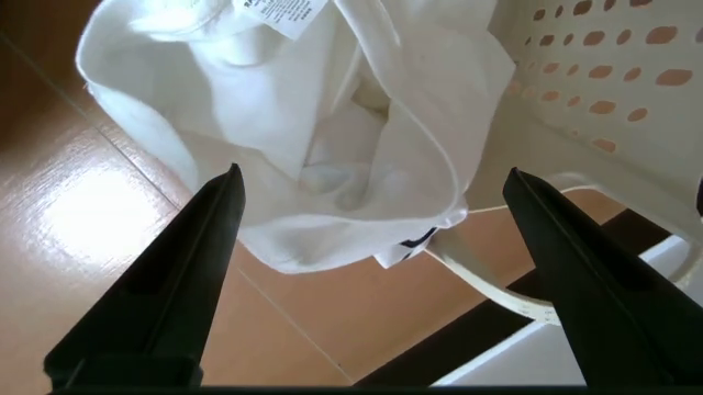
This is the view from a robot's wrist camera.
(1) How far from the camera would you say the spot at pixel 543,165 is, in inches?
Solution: 13.5 inches
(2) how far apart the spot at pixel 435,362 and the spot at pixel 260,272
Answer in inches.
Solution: 14.0 inches
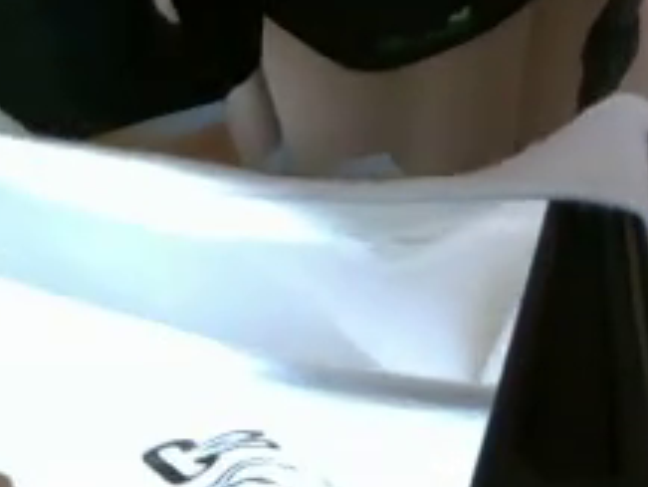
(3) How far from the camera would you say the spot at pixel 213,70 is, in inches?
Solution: 32.7 inches
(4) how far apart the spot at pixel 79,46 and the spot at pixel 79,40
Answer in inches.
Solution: 0.3 inches
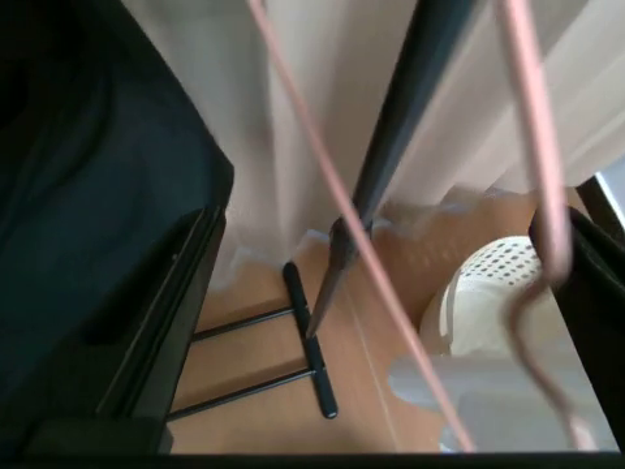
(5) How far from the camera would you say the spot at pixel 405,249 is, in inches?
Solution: 50.1 inches
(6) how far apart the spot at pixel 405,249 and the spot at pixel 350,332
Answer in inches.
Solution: 11.9 inches
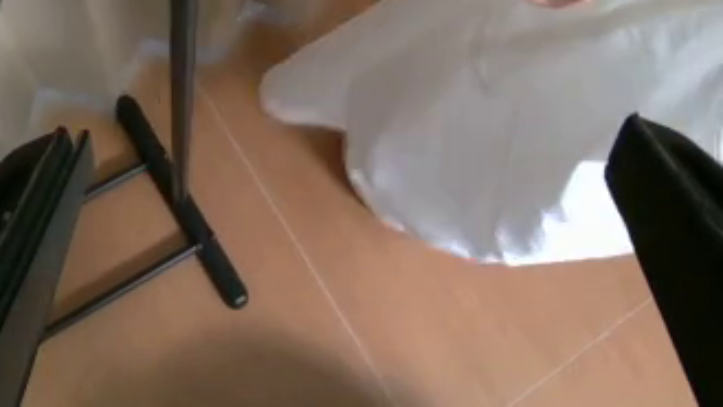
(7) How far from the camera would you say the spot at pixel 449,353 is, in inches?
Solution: 51.0 inches
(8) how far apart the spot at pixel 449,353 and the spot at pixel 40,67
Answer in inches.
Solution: 33.1 inches
